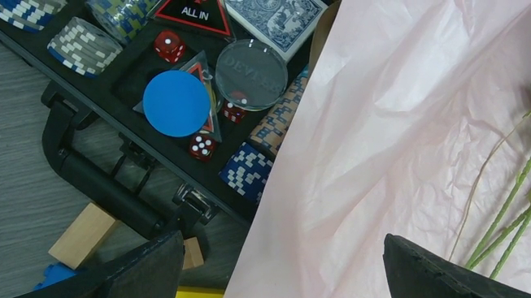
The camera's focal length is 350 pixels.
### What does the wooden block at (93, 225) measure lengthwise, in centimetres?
5.0 centimetres

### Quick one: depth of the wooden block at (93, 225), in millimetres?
280 millimetres

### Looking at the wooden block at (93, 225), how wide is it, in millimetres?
28 millimetres

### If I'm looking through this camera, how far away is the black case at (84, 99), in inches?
10.2 inches

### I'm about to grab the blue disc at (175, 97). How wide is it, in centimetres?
5.0 centimetres

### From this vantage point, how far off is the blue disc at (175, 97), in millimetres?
265 millimetres

